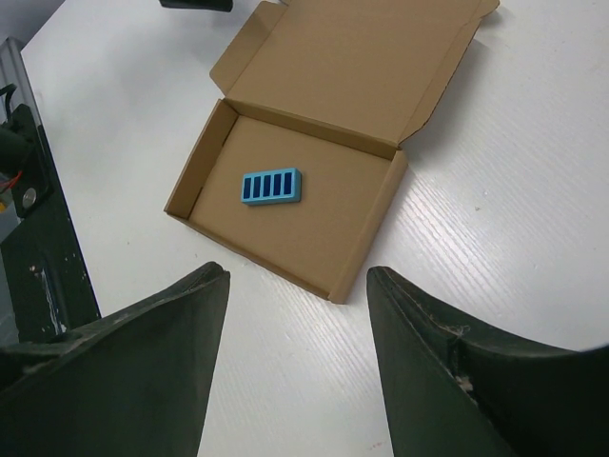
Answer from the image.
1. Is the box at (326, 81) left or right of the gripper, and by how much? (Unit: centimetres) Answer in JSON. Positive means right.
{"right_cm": 2.5}
